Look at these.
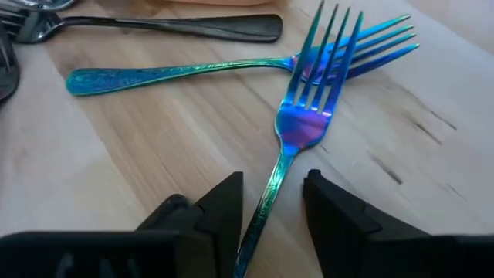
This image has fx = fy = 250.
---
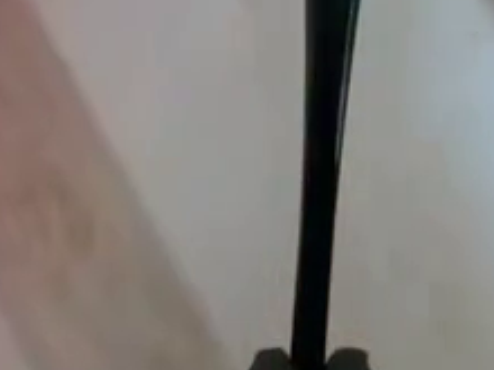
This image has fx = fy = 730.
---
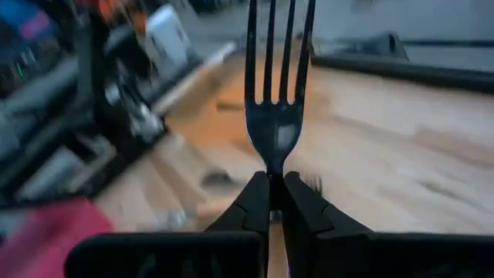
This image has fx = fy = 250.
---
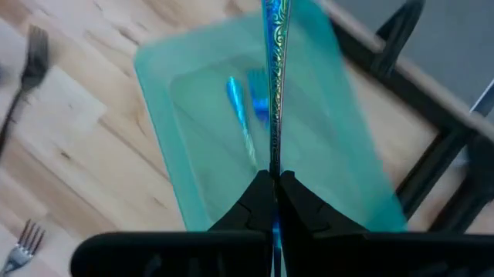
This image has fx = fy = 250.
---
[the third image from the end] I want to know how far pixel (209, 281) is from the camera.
17 cm
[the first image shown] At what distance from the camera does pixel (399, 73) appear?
11 cm
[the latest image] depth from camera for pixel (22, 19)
31 cm
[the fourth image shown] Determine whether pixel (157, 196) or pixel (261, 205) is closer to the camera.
pixel (261, 205)
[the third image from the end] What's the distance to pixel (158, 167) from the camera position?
17 cm
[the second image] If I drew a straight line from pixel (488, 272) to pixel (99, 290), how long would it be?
9 cm
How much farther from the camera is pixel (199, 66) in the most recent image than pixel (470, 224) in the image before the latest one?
8 cm
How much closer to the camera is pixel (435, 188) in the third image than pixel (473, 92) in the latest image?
4 cm
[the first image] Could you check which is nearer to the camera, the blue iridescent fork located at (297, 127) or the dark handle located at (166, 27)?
the blue iridescent fork
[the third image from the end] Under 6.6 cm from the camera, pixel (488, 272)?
no
